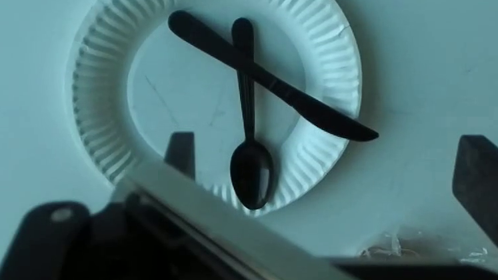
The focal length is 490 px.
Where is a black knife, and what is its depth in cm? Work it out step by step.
Pixel: (329, 120)
Endpoints: (169, 16), (364, 141)
Apparent size = √((364 − 169)² + (141 − 16)²) = 232 px
Actual size ≈ 18.1 cm
Distance from the camera = focal length × actual size ÷ apparent size = 490 × 18.1 ÷ 232 = 38.2 cm
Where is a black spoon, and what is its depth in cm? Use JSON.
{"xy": [251, 163], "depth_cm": 39.7}
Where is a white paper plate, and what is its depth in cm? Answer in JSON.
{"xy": [151, 90], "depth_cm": 37.7}
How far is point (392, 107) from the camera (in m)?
0.41
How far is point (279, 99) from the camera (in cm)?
39.1
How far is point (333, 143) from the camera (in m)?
0.40
